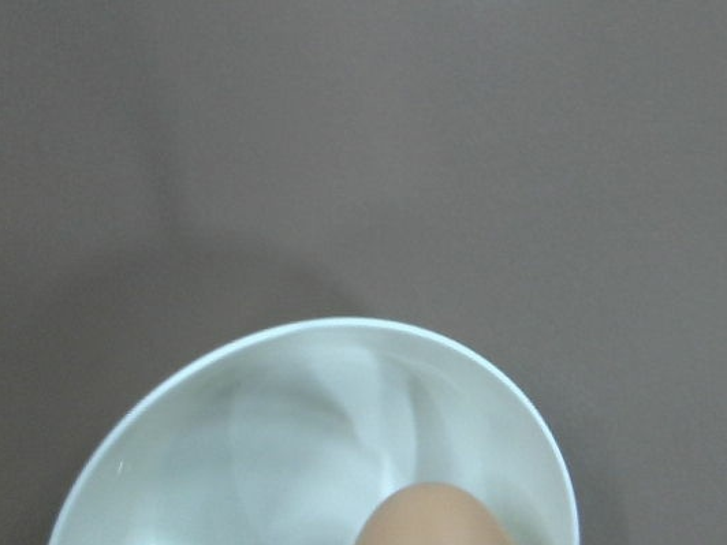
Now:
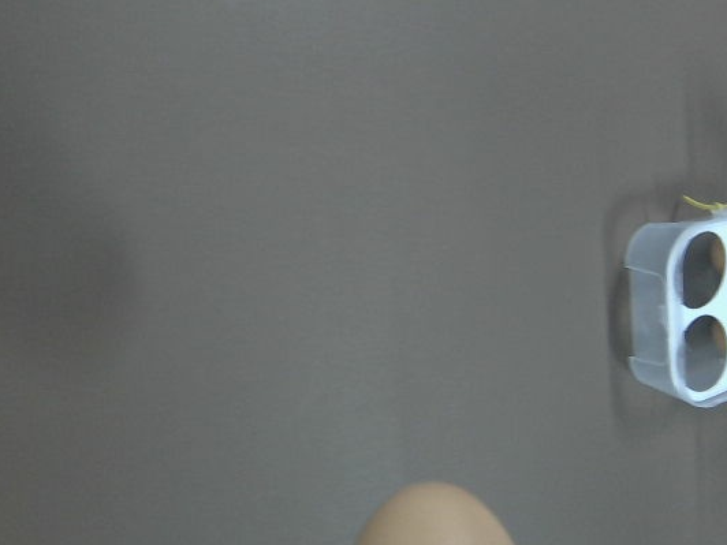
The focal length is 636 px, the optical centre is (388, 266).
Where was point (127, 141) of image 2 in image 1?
out of view
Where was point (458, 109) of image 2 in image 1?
out of view
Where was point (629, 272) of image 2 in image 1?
out of view
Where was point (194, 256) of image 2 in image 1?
out of view
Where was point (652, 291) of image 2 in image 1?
out of view
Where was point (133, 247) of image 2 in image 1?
out of view
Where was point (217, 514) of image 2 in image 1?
out of view
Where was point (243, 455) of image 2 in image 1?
out of view
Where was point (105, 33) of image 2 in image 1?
out of view
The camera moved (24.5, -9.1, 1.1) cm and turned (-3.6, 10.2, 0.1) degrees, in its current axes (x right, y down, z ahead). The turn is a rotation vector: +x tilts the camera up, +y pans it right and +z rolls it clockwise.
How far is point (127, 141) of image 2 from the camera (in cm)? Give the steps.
In image 1: out of view, so can't triangulate
Depth ≈ 24.3 cm
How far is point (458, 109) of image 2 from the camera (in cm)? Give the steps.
In image 1: out of view, so can't triangulate
Depth ≈ 30.3 cm
